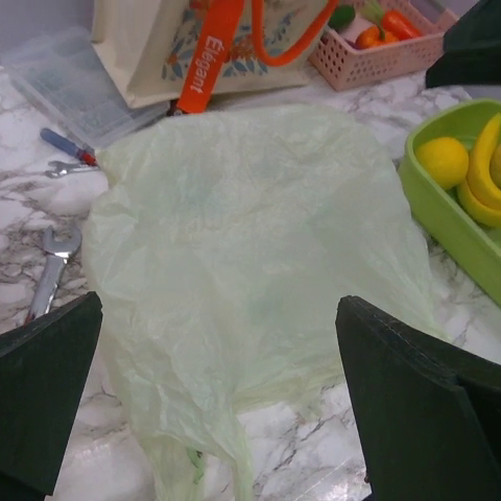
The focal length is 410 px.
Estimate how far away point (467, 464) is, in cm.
7.1
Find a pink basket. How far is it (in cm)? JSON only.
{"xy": [347, 67], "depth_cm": 66.9}
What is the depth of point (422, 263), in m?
0.407
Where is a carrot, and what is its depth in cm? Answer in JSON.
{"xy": [394, 21], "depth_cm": 81.0}
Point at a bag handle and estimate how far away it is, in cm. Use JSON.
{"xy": [221, 21], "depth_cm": 47.2}
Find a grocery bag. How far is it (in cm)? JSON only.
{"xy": [236, 223], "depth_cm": 46.9}
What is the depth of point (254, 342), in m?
0.420
